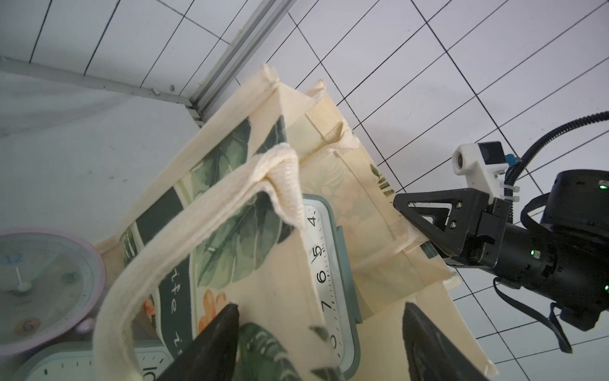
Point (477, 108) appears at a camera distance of 35 cm.
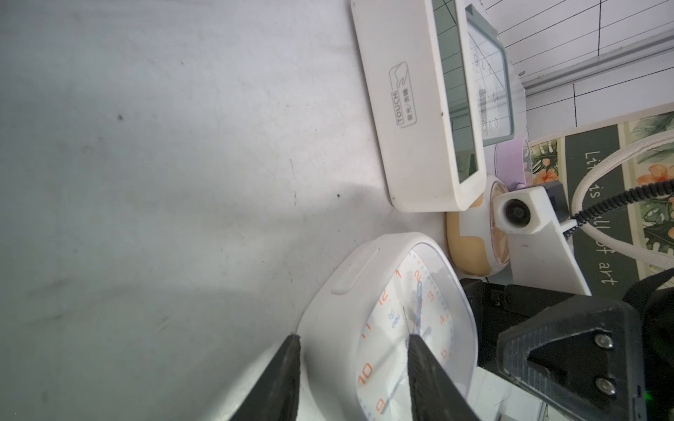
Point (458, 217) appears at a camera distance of 21 cm.
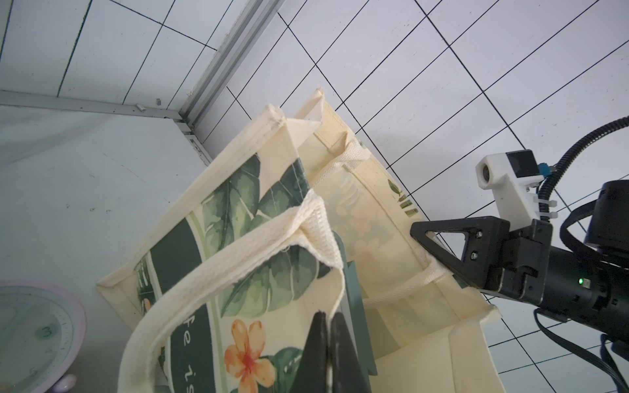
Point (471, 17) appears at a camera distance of 31 cm.
